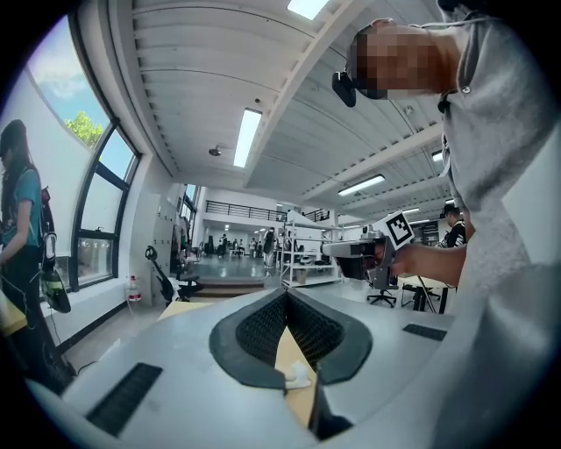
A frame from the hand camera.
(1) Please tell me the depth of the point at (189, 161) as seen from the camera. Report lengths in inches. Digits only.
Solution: 100.3
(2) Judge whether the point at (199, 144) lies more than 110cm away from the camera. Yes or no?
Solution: yes
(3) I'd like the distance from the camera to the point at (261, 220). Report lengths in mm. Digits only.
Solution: 5143
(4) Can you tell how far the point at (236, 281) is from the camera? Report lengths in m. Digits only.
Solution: 3.027
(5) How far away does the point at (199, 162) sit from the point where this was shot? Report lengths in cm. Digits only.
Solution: 263.0
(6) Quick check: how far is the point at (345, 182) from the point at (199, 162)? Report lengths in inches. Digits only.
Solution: 140.2
